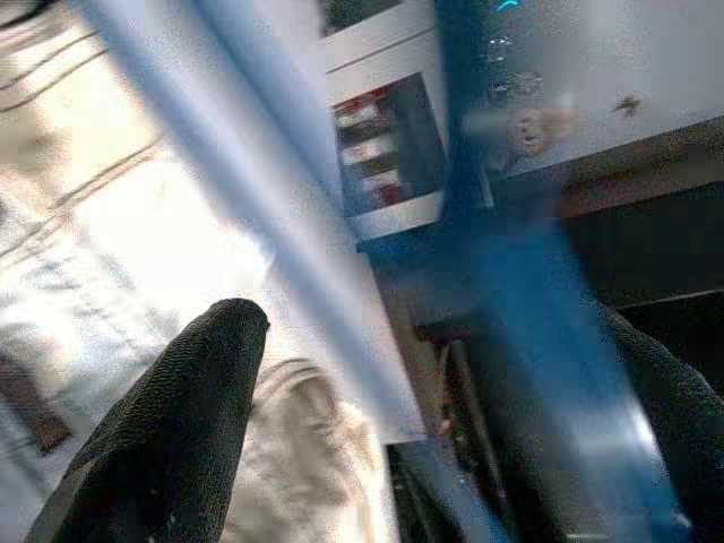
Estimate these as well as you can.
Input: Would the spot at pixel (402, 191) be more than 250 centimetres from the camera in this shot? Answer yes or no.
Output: no
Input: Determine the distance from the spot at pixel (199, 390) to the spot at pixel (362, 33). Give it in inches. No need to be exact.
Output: 38 inches
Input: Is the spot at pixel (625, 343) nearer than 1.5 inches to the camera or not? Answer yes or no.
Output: no
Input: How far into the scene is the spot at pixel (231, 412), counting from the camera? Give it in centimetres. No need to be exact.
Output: 8 centimetres
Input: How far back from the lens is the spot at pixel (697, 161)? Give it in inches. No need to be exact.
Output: 41 inches
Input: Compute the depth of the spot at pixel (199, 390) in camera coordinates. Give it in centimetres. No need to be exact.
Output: 7 centimetres
